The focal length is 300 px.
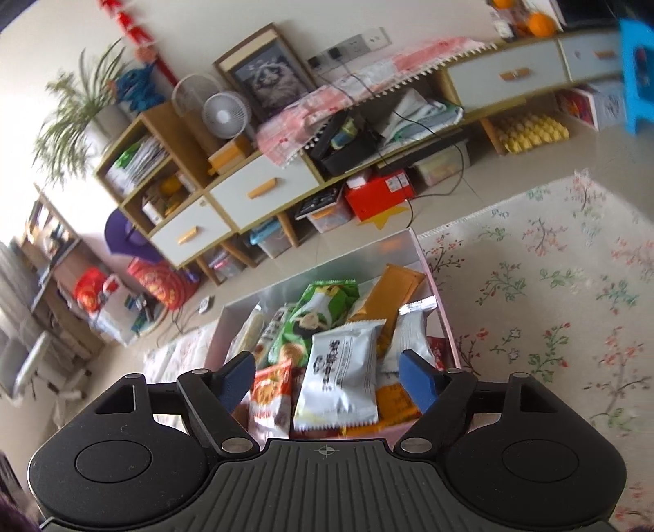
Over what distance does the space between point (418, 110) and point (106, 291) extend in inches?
68.38

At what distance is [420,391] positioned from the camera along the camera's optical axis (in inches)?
4.02

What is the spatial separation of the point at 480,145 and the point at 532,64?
0.401 meters

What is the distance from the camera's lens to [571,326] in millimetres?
178

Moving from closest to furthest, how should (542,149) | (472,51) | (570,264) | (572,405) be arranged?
(572,405), (570,264), (472,51), (542,149)

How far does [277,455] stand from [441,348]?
7.02 inches

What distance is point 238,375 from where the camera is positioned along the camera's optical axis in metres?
0.113

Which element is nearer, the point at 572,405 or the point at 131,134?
the point at 572,405

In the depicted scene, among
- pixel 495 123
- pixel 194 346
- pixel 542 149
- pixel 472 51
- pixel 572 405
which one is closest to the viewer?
pixel 572 405

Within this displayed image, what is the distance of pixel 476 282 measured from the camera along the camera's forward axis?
0.855 feet

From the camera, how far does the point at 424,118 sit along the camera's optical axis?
2.651 feet

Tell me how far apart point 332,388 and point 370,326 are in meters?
0.058

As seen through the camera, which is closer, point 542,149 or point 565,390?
point 565,390

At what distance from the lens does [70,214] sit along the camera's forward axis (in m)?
1.345

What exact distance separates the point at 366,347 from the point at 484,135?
110.2 cm

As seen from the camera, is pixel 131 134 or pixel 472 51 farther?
pixel 131 134

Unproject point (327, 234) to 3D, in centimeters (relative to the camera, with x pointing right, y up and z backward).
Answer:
(-0.1, 18.3, -114.7)

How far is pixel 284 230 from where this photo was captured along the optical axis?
1152 millimetres

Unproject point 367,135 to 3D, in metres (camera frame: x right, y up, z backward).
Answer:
(0.126, 0.468, -0.888)

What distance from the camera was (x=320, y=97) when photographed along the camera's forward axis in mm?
849

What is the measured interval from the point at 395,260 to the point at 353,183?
0.760m

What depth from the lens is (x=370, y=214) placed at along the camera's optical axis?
3.456 ft

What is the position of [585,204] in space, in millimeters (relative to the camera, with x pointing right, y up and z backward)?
(278, 85, -234)
